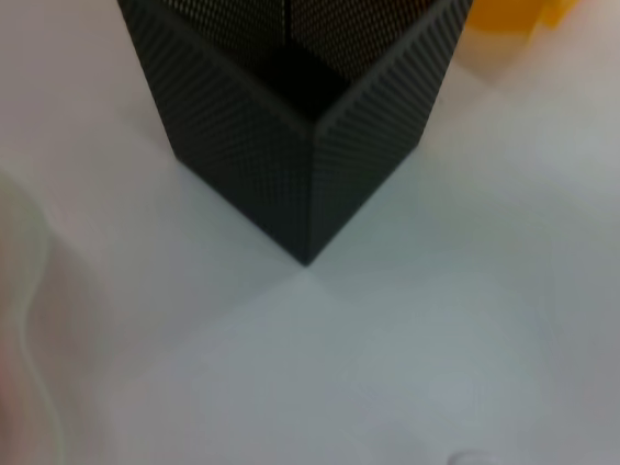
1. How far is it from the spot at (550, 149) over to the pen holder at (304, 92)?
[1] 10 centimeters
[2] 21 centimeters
1
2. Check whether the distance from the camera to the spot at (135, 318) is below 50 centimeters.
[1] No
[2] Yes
2
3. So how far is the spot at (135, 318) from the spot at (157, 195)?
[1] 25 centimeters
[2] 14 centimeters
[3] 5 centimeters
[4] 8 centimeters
3
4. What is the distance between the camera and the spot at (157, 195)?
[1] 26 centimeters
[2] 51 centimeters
1
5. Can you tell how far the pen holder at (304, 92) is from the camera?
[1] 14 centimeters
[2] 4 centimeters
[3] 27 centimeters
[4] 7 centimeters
3
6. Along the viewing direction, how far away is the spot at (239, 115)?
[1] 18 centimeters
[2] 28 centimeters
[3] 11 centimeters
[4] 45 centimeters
1
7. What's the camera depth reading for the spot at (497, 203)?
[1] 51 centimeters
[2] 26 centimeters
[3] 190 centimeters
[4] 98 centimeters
2
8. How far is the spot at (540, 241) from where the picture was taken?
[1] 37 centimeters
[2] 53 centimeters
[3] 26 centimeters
3
